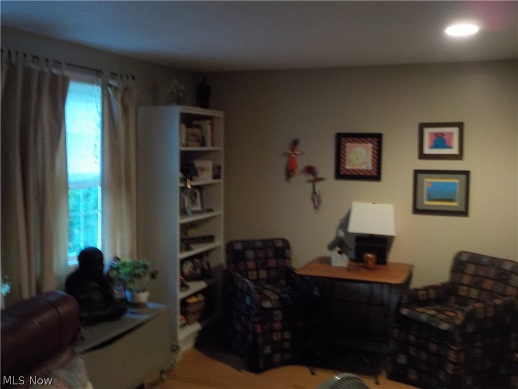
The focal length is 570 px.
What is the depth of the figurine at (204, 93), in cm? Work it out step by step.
Opposite edges: (205, 77), (202, 108)
Actual size ≈ 27.3 cm
Apparent size = sqrt((205 - 202)^2 + (108 - 77)^2) = 31 px
Distance from the camera = focal length * actual size / apparent size = 570 * 27.3 / 31 = 502.0 cm
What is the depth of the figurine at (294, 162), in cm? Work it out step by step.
Opposite edges: (292, 139), (293, 177)
Actual size ≈ 34.8 cm
Apparent size = sqrt((293 - 292)^2 + (177 - 139)^2) = 38 px
Distance from the camera = focal length * actual size / apparent size = 570 * 34.8 / 38 = 522.0 cm
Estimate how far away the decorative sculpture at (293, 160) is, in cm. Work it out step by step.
Opposite edges: (292, 139), (293, 177)
Actual size ≈ 34.8 cm
Apparent size = sqrt((293 - 292)^2 + (177 - 139)^2) = 38 px
Distance from the camera = focal length * actual size / apparent size = 570 * 34.8 / 38 = 522.0 cm
